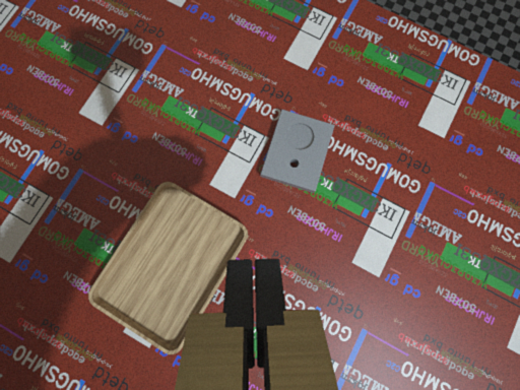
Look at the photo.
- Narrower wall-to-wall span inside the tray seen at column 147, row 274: 10.2 cm
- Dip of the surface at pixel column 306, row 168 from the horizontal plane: 0 degrees
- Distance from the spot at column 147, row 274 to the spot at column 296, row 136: 21.6 cm
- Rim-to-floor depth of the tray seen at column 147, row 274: 1.2 cm
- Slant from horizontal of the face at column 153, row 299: 0 degrees
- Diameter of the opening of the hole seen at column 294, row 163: 1.0 cm
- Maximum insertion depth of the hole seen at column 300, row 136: 0.3 cm
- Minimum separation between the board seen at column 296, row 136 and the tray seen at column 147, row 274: 5.6 cm
